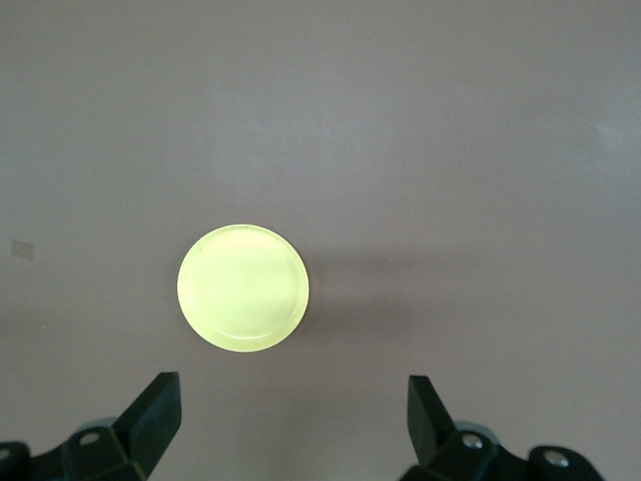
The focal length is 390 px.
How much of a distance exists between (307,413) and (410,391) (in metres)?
0.499

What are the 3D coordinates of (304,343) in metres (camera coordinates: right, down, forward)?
(-0.027, 0.151, 0.579)

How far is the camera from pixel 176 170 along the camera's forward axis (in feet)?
1.776

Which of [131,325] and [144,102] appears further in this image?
[131,325]

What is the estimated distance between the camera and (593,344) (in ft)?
1.916

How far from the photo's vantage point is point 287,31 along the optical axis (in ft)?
1.705

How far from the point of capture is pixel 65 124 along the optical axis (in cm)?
53.0

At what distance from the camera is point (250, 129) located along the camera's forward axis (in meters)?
0.536

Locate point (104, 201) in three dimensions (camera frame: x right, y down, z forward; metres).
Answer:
(-0.309, -0.057, 0.545)

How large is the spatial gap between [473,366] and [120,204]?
57.0 centimetres

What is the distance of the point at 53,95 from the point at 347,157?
41.0 centimetres

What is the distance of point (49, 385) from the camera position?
0.579m

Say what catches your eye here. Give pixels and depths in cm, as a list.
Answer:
- yellow plate [243, 288]: 56.3 cm

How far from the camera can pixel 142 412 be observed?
12.0cm

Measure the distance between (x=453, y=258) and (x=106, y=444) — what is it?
525 millimetres

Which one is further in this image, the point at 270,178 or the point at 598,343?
the point at 598,343

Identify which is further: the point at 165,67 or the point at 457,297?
the point at 457,297

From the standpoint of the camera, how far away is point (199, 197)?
1.796 ft
